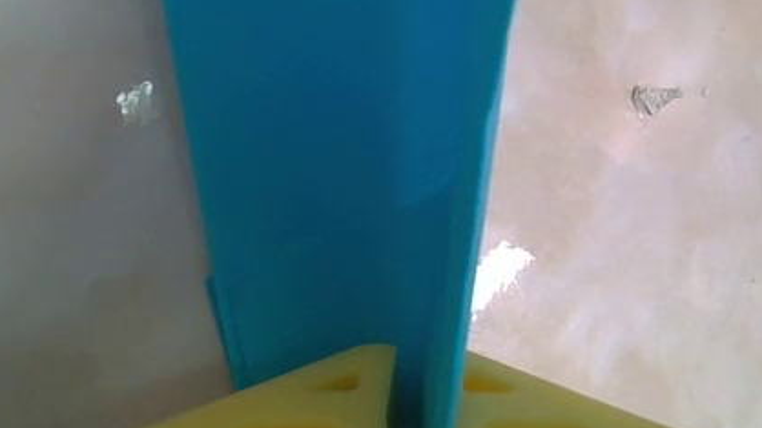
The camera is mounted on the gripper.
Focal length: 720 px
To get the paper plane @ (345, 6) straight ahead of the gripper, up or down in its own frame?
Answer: up
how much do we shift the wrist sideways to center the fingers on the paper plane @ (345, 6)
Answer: left by 0.9 cm
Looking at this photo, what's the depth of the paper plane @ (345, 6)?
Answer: roughly 9.7 cm
